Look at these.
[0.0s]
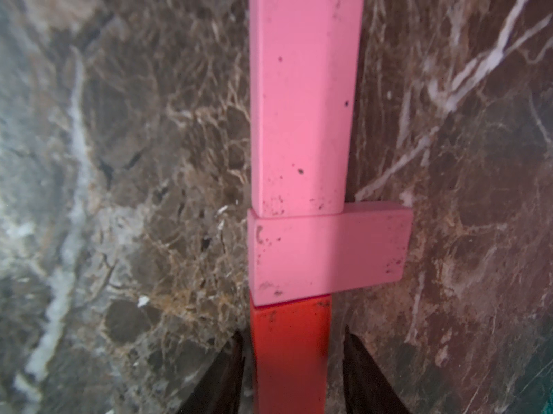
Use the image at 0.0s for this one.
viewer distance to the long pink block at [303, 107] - 6.7 cm
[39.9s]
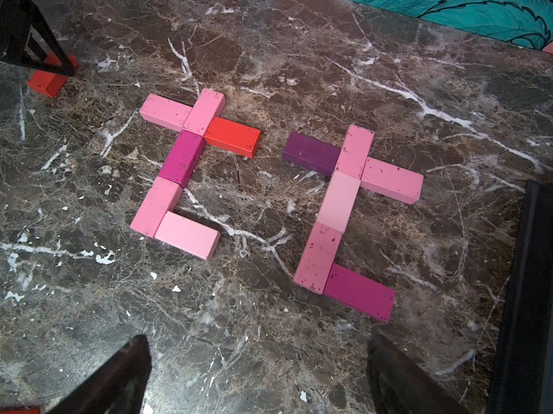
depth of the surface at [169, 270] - 23.3 cm
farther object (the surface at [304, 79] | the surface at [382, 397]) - the surface at [304, 79]
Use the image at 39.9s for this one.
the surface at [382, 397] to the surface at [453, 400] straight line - 2.5 cm
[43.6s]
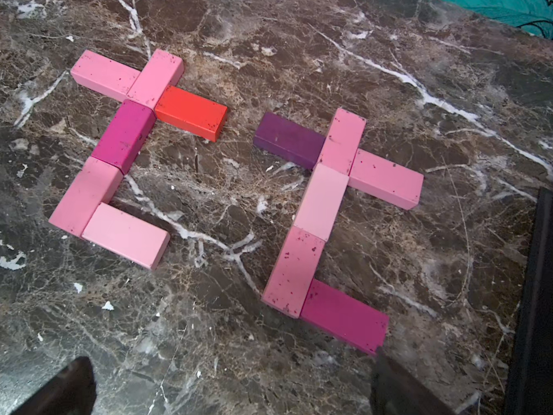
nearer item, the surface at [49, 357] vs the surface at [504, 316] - the surface at [49, 357]
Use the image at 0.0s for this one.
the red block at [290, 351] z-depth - 8.8 cm
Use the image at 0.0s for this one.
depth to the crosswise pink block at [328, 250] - 8.1 cm
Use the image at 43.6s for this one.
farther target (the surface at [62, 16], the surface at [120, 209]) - the surface at [62, 16]
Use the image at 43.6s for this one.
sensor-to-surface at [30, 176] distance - 20.9 cm
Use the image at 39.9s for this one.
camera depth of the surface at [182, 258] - 23.8 cm
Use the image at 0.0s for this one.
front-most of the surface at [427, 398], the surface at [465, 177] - the surface at [465, 177]
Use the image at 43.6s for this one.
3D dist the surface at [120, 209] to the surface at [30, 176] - 9.3 cm
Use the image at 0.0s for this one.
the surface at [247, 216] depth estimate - 8.5 cm
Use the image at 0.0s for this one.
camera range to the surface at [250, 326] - 9.0 cm
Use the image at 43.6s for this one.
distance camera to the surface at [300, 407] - 20.1 cm
